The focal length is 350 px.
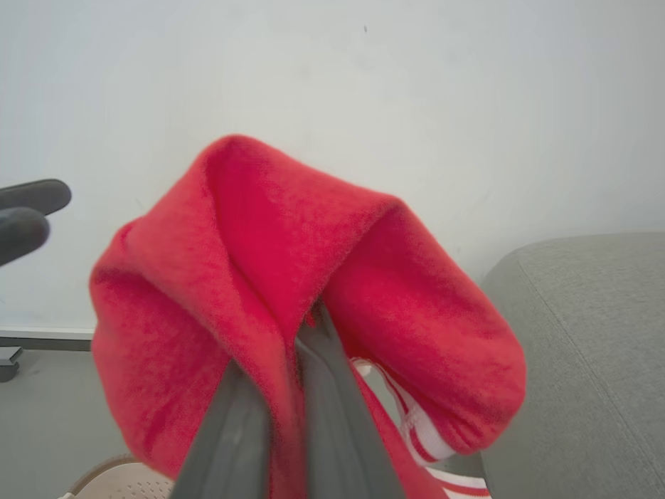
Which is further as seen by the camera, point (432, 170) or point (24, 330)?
point (24, 330)

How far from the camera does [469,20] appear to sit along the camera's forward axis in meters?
0.445

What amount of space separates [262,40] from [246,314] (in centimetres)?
49.7

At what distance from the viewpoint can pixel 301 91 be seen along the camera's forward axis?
0.494 meters

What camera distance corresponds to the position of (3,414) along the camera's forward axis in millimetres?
645

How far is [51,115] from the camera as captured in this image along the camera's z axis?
1.728ft

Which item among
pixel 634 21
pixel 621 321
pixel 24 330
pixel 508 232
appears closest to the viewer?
pixel 621 321

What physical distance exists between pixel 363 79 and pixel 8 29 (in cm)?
54.3

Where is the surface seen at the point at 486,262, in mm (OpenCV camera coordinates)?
(253, 21, 603)

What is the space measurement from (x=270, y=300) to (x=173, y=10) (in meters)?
0.540

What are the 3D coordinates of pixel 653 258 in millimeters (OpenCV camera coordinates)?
(330, 9, 379)

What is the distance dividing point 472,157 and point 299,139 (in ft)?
0.832

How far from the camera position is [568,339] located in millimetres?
336

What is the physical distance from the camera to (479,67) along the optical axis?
0.469m

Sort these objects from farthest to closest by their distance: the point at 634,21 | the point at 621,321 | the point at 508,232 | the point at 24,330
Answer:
the point at 24,330
the point at 508,232
the point at 634,21
the point at 621,321

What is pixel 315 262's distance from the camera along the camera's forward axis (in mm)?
86

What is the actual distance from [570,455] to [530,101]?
1.376 ft

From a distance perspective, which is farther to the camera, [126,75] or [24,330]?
[24,330]

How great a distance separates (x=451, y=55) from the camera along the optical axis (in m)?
0.465

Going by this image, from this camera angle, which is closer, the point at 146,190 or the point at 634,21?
the point at 634,21

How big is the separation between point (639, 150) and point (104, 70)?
30.62 inches

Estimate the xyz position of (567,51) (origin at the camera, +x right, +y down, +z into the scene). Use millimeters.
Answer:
(297, -250, 455)

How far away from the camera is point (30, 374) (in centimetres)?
73.2
